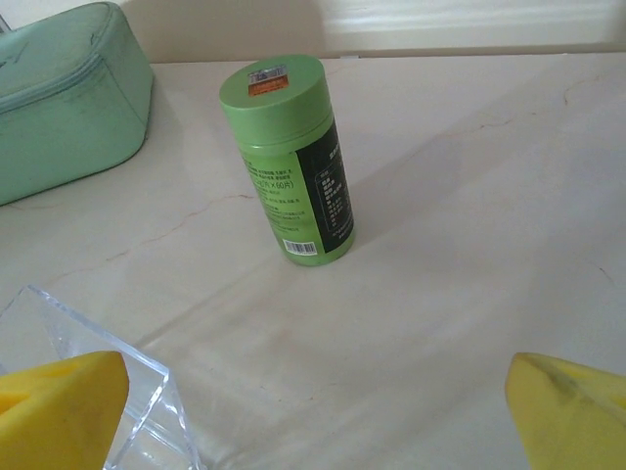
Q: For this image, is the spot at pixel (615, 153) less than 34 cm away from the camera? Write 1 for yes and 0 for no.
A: 1
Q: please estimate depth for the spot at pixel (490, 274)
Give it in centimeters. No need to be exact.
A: Depth: 20 cm.
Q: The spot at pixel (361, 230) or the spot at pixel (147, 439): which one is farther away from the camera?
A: The spot at pixel (361, 230) lies farther out.
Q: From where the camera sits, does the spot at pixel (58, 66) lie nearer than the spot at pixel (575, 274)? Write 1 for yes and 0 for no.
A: 0
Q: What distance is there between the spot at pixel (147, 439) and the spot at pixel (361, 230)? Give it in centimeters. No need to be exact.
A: ~16 cm
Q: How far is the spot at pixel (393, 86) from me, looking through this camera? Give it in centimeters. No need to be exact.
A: The camera is 35 cm from the spot at pixel (393, 86).
